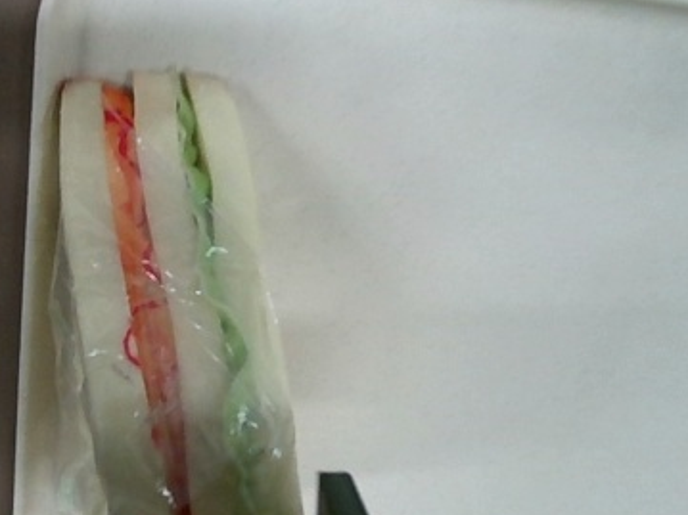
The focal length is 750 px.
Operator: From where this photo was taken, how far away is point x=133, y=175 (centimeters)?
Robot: Roughly 16.9 cm.
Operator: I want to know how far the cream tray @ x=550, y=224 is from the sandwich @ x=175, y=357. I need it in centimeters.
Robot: Roughly 14.4 cm.
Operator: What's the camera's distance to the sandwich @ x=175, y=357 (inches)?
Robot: Roughly 6.0 in.
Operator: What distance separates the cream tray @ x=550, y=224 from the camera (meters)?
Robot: Roughly 0.250 m.
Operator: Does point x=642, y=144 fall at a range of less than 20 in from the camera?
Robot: Yep.
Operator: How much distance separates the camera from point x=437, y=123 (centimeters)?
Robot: Roughly 23.1 cm.
